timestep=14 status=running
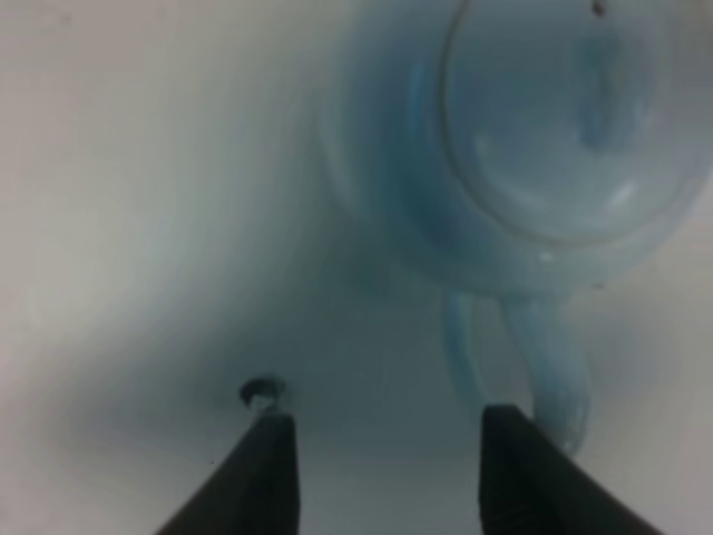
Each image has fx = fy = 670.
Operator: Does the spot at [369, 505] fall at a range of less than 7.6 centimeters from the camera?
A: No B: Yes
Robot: A
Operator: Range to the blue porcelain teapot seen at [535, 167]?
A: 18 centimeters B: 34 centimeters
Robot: A
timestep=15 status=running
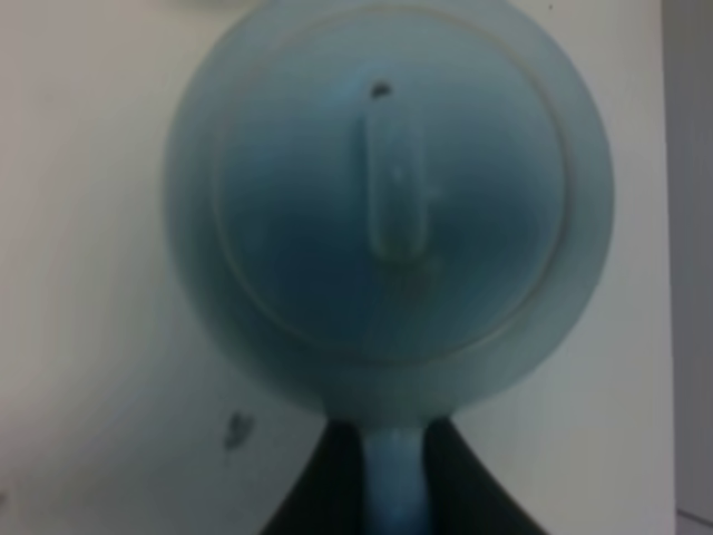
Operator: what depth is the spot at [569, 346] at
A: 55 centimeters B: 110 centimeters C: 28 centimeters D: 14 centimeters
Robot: C
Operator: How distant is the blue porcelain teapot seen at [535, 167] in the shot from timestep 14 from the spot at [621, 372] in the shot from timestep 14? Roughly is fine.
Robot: 7 centimeters.
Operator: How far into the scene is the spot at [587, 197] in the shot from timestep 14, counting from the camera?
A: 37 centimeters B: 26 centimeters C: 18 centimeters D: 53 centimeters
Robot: C
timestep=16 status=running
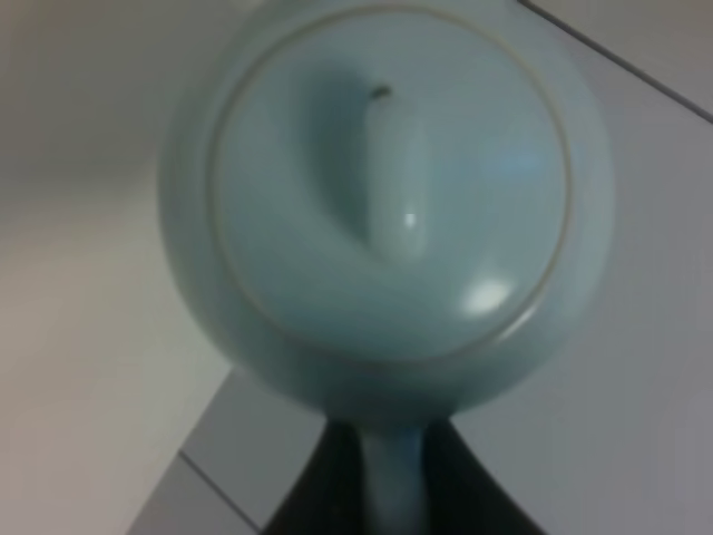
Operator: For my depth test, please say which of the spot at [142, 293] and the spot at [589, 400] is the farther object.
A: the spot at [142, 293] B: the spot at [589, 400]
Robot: B
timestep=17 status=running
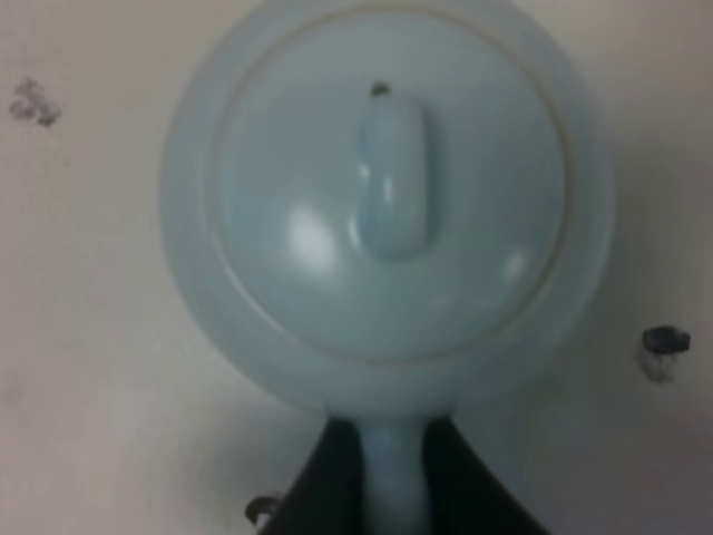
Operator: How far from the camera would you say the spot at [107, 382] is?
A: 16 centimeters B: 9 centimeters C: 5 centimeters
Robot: A
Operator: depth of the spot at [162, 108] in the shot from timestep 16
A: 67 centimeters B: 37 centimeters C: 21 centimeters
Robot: C
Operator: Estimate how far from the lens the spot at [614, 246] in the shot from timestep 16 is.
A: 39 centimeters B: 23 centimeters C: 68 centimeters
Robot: A
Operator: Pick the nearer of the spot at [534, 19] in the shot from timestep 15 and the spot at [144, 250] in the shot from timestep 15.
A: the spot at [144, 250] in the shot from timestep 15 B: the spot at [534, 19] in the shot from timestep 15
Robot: A
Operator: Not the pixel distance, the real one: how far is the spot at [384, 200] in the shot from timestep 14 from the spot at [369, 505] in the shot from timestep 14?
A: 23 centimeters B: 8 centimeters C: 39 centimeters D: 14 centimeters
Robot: B
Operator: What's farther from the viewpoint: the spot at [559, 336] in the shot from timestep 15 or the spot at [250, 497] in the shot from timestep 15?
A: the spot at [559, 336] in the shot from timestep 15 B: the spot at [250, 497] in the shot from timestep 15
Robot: A
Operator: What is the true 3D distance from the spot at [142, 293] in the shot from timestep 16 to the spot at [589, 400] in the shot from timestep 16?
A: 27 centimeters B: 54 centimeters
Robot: A
